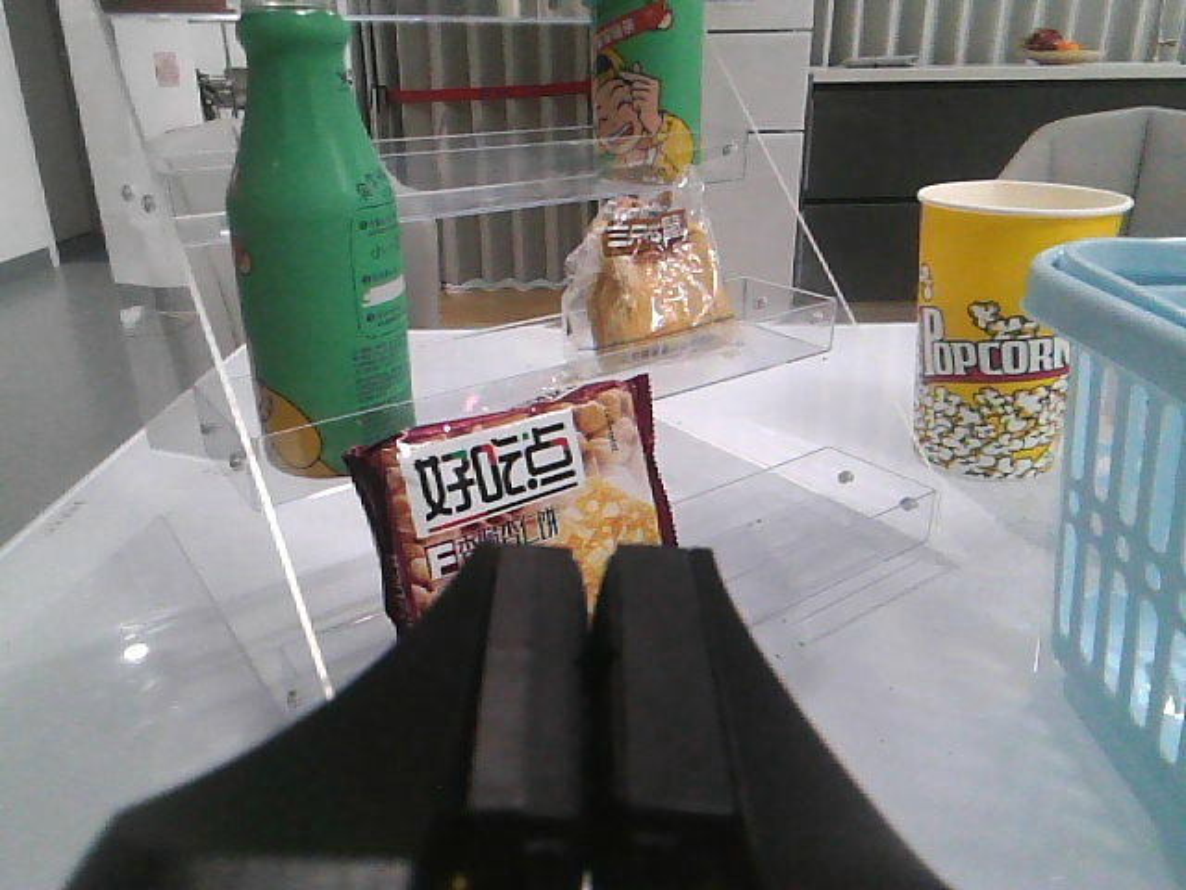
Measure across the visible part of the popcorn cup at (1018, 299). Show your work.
Physical span ≈ 19.7 cm
Edges: (1005, 478), (1027, 182)
Apparent span = √((1027 − 1005)² + (478 − 182)²) = 297 px
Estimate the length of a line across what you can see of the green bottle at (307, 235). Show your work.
Physical span ≈ 6.4 cm
Edges: (233, 244), (400, 226)
Apparent span = √((400 − 233)² + (244 − 226)²) = 168 px
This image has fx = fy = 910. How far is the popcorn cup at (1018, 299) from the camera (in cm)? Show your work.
Distance from the camera = focal length × physical span / apparent span = 910 × 19.7 / 297 = 60.4 cm
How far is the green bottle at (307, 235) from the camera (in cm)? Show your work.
Distance from the camera = focal length × physical span / apparent span = 910 × 6.4 / 168 = 34.7 cm
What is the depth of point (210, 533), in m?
0.547
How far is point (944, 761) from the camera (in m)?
0.364
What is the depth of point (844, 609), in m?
0.464
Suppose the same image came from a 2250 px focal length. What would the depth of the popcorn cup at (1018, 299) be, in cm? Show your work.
Distance from the camera = focal length × physical span / apparent span = 2250 × 19.7 / 297 = 149.2 cm
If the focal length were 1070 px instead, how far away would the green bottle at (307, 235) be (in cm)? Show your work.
Distance from the camera = focal length × physical span / apparent span = 1070 × 6.4 / 168 = 40.8 cm
